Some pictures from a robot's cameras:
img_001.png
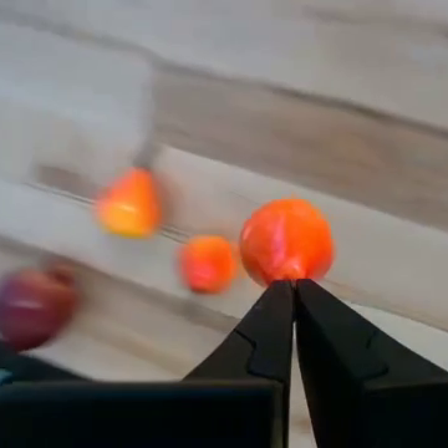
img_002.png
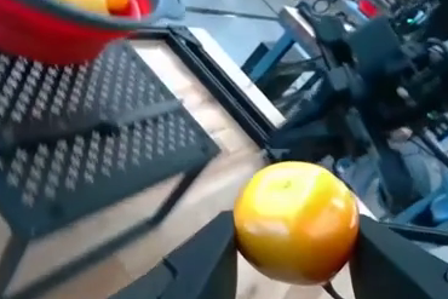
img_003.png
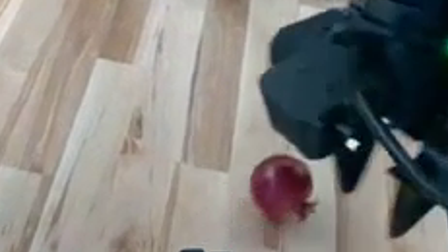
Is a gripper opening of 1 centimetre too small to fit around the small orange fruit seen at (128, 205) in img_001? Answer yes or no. Yes
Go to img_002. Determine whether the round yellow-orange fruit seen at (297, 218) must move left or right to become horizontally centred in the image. Left
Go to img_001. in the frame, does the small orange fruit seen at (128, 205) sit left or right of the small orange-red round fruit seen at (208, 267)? Left
